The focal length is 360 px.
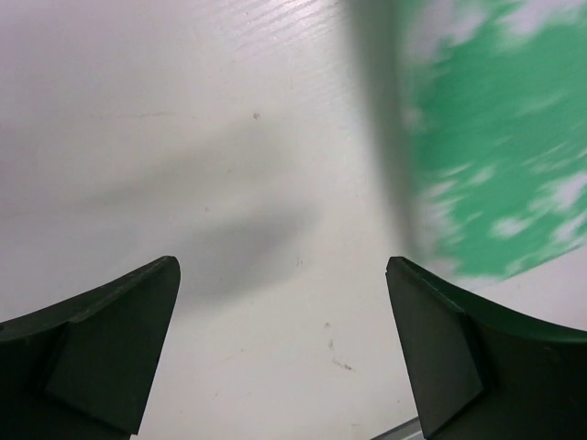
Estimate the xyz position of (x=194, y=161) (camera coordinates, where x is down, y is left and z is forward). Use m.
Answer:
(-0.031, 0.050, 0.177)

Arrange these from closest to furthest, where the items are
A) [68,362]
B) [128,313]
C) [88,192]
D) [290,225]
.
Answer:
[68,362] → [128,313] → [88,192] → [290,225]

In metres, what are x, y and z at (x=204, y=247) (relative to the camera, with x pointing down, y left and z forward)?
(0.012, 0.051, 0.200)

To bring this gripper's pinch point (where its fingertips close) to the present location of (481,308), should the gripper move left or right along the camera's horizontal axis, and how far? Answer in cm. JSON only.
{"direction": "right", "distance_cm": 5.2}

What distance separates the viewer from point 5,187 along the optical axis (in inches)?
6.42

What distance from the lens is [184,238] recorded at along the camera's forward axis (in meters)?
0.20

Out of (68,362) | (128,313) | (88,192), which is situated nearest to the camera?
(68,362)

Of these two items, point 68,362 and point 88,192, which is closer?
point 68,362

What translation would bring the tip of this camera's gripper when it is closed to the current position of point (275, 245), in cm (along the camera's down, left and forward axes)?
(-0.5, 0.6, 6.1)

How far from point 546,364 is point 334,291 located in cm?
18.4

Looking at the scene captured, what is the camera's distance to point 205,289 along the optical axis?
8.44 inches

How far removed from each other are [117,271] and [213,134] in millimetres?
94

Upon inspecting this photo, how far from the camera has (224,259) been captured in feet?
0.68

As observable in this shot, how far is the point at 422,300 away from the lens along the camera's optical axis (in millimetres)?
109

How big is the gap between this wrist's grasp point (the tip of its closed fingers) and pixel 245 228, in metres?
0.06

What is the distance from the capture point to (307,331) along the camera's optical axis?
0.821 feet

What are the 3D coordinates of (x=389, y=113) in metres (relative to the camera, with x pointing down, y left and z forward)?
(-0.058, -0.049, 0.187)

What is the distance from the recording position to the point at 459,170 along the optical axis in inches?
8.41

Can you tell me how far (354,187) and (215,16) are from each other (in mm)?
109

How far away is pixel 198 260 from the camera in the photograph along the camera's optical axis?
20.4 centimetres

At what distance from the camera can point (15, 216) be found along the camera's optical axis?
0.17 metres

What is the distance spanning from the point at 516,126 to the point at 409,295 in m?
0.15

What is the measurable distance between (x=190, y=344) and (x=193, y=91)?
0.16 m

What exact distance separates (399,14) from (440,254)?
15.0cm

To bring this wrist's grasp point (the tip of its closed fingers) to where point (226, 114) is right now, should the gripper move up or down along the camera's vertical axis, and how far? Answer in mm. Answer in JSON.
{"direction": "up", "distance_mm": 69}

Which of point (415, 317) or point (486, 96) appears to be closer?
point (415, 317)
